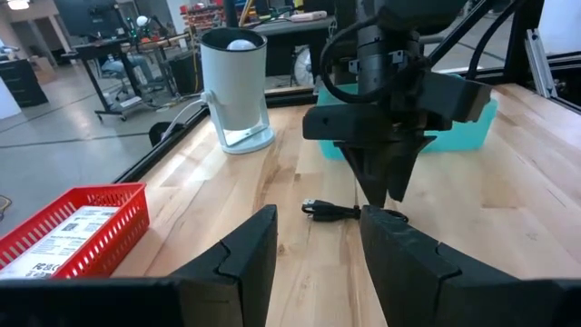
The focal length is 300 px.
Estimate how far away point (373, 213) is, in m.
0.097
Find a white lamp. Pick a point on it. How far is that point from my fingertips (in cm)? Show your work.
Where the fingertips would meet: at (320, 219), depth ≈ 11.0 cm
White lamp: at (232, 46), depth ≈ 57.1 cm
Forward = object depth - fingertip depth = 57.1 - 11.0 = 46.1 cm
Right of the fingertips ≈ -12.8 cm
Down from the fingertips ≈ -25.4 cm
Straight-line distance = √(forward² + right² + down²) = √(46.1² + (-12.8)² + (-25.4)²) = 54.2 cm
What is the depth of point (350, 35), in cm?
27.6
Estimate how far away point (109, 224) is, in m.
0.390
